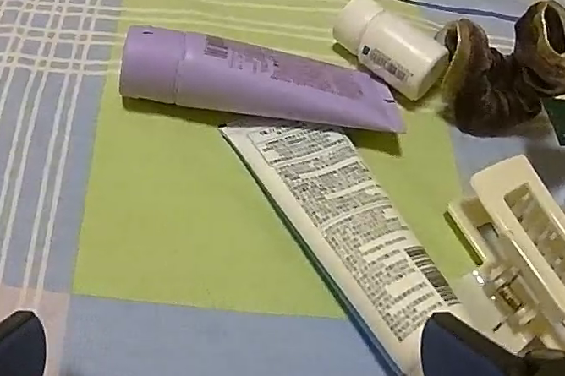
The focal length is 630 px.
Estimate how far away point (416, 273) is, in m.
0.193
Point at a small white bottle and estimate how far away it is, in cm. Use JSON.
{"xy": [405, 56], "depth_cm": 25.3}
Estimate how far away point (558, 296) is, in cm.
18.9
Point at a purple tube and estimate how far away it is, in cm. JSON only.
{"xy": [174, 68], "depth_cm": 22.9}
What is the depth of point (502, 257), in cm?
21.1
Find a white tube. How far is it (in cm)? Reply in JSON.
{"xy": [315, 178], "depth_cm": 22.5}
